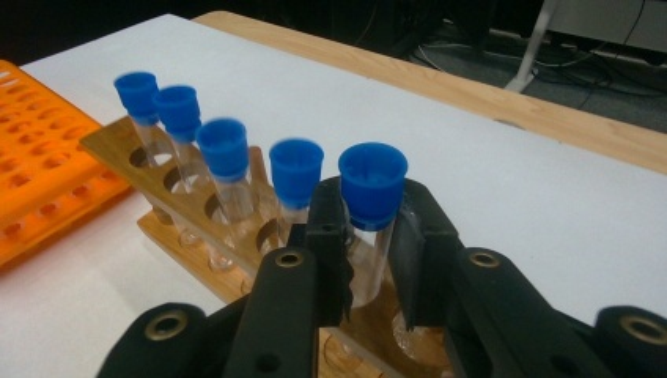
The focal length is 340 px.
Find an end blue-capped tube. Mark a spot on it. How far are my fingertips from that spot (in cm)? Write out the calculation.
Where the fingertips would meet: at (359, 208), depth ≈ 11.2 cm
End blue-capped tube: at (221, 134), depth ≈ 11.7 cm
Ahead = object depth - fingertip depth = 11.7 - 11.2 = 0.5 cm
Right of the fingertips ≈ -4.7 cm
Down from the fingertips ≈ -2.5 cm
Distance = sqrt(ahead^2 + right^2 + down^2) = sqrt(0.5^2 + (-4.7)^2 + (-2.5)^2) = 5.3 cm
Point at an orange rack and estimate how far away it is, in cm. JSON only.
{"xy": [58, 185], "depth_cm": 21.8}
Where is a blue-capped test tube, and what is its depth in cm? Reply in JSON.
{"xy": [372, 161], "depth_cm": 7.4}
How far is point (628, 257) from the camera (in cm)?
21.4
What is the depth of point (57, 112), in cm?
27.7
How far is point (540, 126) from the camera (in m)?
0.345
